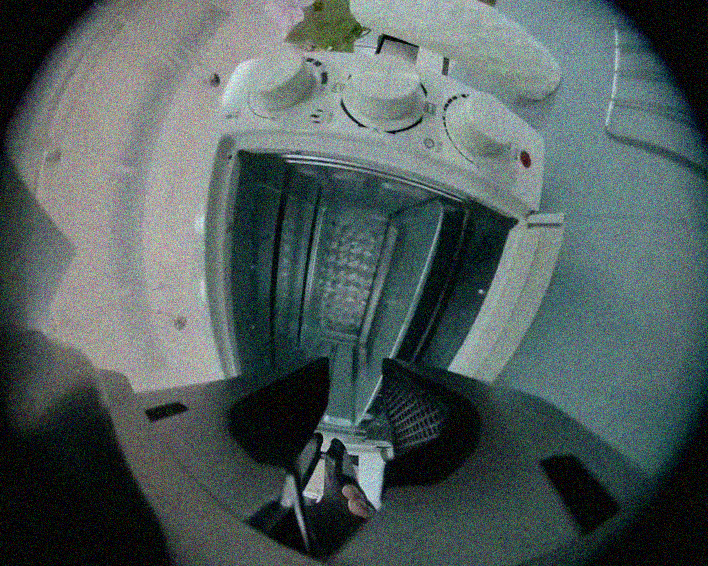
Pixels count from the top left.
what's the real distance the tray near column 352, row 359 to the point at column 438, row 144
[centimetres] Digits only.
37
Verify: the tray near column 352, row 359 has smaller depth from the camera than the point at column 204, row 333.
no
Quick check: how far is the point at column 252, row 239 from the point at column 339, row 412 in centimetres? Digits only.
27
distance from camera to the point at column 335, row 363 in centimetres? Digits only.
32
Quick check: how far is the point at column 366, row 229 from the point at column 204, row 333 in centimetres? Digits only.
31
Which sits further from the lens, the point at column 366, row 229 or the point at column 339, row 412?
point at column 366, row 229
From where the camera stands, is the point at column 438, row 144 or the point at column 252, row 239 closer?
point at column 438, row 144
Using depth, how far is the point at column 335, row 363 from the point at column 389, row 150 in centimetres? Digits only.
35
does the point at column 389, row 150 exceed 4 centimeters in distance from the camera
yes
